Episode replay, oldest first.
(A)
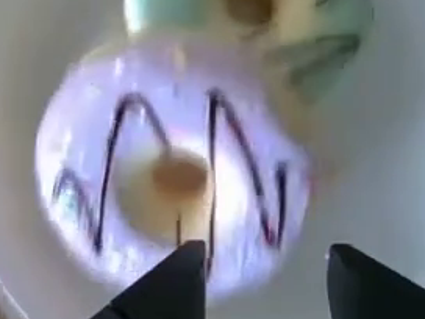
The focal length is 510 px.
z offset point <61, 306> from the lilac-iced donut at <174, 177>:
33 mm
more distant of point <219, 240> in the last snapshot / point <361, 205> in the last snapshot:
Point <361, 205> in the last snapshot
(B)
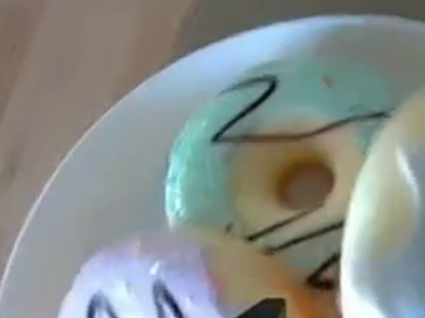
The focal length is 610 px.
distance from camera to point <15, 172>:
248 mm
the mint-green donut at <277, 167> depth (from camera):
179 mm
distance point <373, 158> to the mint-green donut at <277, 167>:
57 mm
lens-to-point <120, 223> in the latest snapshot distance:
207 mm
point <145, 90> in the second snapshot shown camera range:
213 mm
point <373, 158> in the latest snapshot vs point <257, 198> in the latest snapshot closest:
Point <373, 158> in the latest snapshot
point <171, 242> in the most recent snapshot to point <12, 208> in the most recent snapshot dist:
110 mm
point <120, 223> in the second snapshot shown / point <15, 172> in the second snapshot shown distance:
61 mm
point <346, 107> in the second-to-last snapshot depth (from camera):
194 mm
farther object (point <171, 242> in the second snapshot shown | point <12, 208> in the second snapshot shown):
Point <12, 208> in the second snapshot shown
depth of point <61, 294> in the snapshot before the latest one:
170 mm
